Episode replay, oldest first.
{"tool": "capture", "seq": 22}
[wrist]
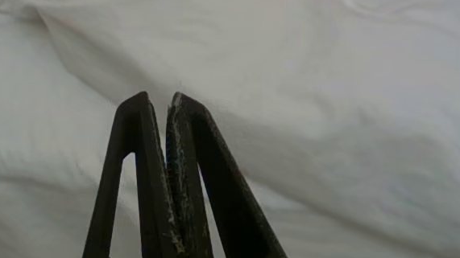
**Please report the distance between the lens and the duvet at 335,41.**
That's 19.2 inches.

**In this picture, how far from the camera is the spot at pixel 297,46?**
It's 19.0 inches away.

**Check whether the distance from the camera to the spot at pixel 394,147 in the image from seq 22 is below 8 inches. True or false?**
false

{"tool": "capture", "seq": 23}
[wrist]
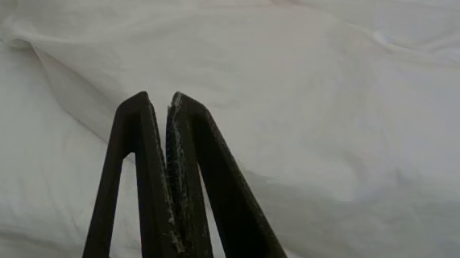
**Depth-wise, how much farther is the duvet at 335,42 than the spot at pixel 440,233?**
Just about 2.7 inches.

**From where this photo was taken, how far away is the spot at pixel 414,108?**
Close to 16.7 inches.

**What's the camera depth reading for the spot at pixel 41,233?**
Roughly 15.9 inches.

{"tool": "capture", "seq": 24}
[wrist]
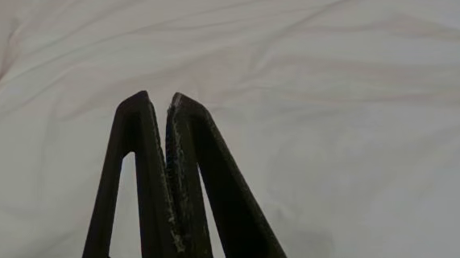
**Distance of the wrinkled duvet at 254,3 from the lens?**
I'd estimate 22.0 inches.

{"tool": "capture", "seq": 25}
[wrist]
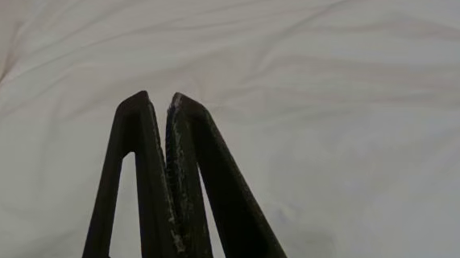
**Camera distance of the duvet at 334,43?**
I'd say 19.7 inches.

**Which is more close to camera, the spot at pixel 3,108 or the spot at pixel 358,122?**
Should be the spot at pixel 3,108.

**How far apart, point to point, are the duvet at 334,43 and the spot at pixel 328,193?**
Approximately 6.6 inches.

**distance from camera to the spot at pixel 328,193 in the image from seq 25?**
15.4 inches, roughly.

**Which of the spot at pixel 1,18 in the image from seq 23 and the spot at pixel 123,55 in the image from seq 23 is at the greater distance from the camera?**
The spot at pixel 1,18 in the image from seq 23 is further.

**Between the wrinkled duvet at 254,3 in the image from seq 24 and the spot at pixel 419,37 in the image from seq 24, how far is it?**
Around 6.3 inches, point to point.

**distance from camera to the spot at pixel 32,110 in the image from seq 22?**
It's about 18.4 inches away.

